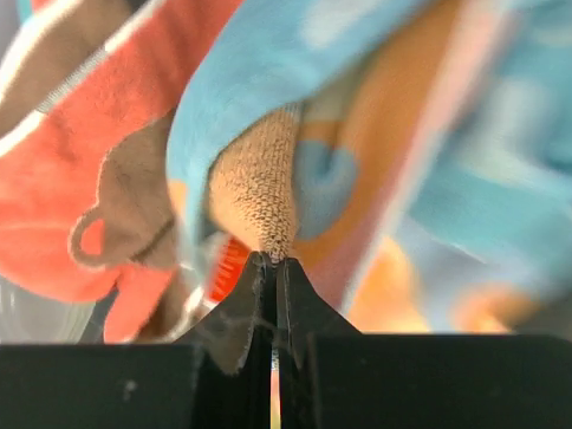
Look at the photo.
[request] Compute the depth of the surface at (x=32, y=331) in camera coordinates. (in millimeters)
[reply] The camera is 428 millimeters from the surface at (x=32, y=331).
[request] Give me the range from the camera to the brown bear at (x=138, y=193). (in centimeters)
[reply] It's roughly 28.2 centimeters from the lens.
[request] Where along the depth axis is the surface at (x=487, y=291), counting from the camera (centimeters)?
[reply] Estimated at 22.9 centimeters.
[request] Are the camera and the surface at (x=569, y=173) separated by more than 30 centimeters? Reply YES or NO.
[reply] NO
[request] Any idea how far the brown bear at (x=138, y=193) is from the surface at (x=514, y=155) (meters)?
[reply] Around 0.206 meters, point to point.
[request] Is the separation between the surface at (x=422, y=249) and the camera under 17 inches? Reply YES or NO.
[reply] YES
